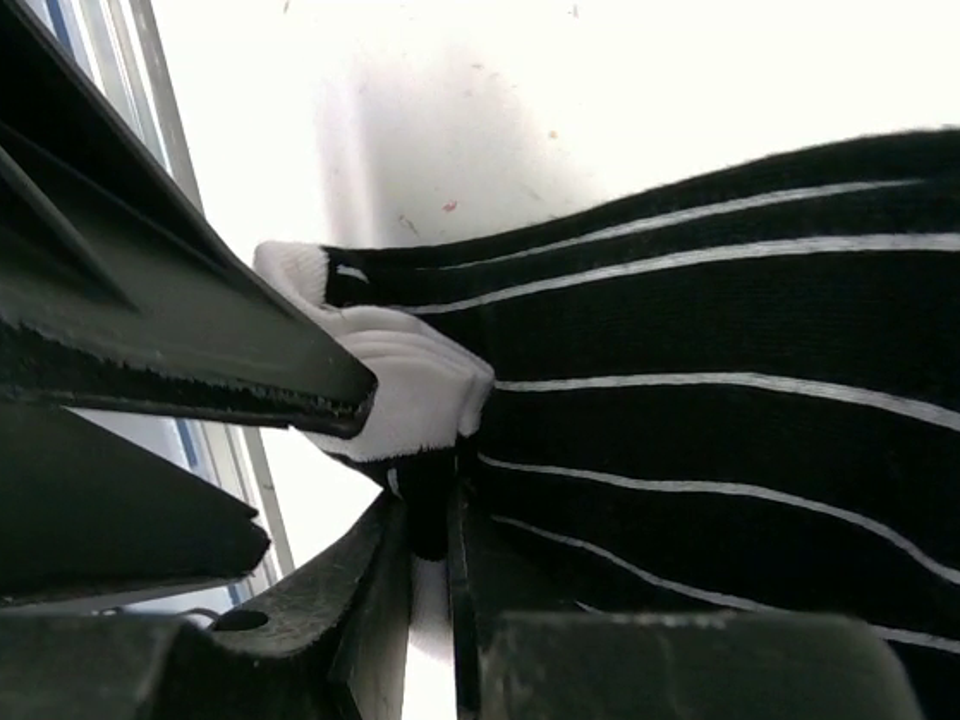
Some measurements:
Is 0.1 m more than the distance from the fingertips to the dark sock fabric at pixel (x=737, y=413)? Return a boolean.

true

